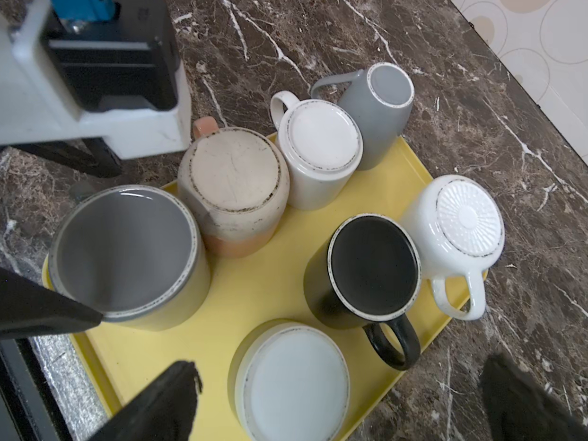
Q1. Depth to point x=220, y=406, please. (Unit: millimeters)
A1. 291 millimeters

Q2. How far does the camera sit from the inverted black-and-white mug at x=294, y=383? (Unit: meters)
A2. 0.208 meters

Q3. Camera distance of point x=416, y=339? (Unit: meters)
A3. 0.249 meters

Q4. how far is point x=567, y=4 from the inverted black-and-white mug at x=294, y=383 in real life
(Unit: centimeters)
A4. 62.7 centimeters

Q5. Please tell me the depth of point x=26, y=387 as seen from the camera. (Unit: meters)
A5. 0.277 meters

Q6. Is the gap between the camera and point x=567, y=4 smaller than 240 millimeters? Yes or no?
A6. no

